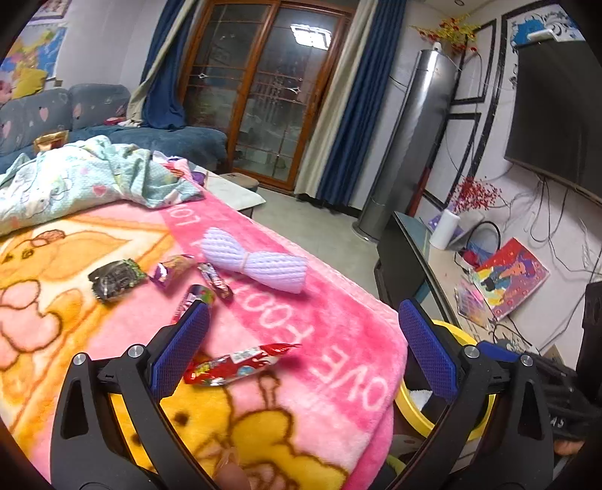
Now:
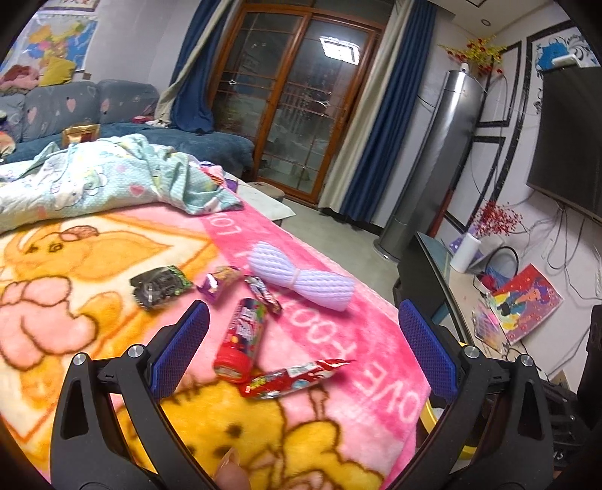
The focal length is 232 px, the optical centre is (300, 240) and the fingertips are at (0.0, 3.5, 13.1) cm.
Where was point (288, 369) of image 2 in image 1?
[231, 355]
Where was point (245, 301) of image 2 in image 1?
[193, 288]
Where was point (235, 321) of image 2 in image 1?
[180, 307]
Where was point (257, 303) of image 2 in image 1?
[204, 289]
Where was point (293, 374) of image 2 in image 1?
[236, 360]
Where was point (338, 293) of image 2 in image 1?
[289, 274]
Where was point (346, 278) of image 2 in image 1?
[301, 258]
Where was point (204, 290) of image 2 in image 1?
[155, 279]
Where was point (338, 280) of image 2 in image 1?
[287, 260]
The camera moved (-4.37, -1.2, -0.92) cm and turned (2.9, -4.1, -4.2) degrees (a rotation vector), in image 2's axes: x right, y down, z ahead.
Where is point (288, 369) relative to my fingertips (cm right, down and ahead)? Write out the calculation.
Same point in image 1: (231, 355)
Lens distortion: too large to triangulate
Estimated depth ≈ 18.3 cm
Right of the camera ≈ -1.1 cm
Down from the camera ≈ 11.5 cm
From the fingertips = (right, down, depth) - fingertips = (-1.1, 11.5, 18.3) - (0.0, 3.5, 13.1) = (-1.1, 8.0, 5.2) cm
Is that point where the fingertips would close? no
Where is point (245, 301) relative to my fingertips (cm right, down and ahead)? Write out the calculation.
Same point in image 1: (193, 288)
Lens distortion: too large to triangulate
Estimated depth ≈ 23.8 cm
Right of the camera ≈ -5.9 cm
Down from the camera ≈ 6.6 cm
From the fingertips = (right, down, depth) - fingertips = (-5.9, 6.6, 23.8) - (0.0, 3.5, 13.1) = (-5.9, 3.1, 10.7) cm
Is that point where the fingertips would close? no
